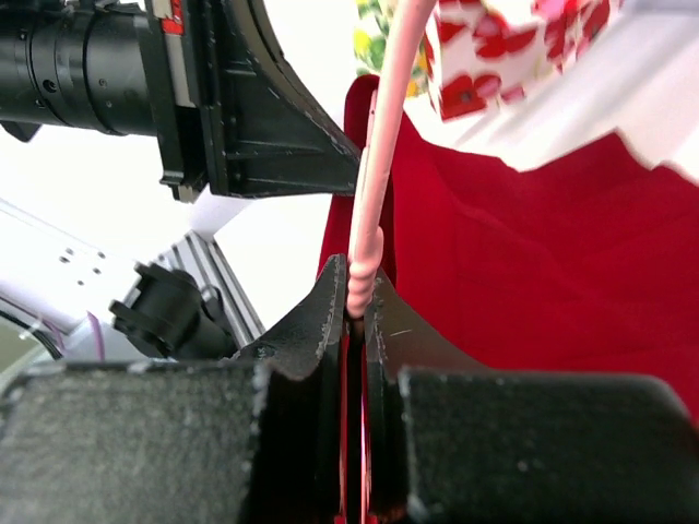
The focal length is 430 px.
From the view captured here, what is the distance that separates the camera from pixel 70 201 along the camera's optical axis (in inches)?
26.72

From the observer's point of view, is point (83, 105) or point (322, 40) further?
point (322, 40)

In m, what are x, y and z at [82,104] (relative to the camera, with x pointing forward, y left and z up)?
(0.206, 0.132, 0.047)

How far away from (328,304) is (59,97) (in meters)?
0.184

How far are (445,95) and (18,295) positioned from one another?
698 mm

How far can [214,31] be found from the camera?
191 millimetres

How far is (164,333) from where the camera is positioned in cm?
44.0

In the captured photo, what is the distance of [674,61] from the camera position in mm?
549

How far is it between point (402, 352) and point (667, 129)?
532mm

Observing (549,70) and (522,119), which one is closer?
(549,70)

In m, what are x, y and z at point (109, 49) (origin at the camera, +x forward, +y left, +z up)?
(0.199, 0.113, 0.069)

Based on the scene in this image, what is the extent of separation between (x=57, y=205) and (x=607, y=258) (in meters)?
0.769

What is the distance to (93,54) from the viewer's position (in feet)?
0.655

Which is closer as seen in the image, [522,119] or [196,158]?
[196,158]

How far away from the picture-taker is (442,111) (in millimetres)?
391

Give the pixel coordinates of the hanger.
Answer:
[377, 164]

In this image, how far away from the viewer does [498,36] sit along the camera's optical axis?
335 millimetres

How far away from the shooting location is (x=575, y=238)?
1.570ft
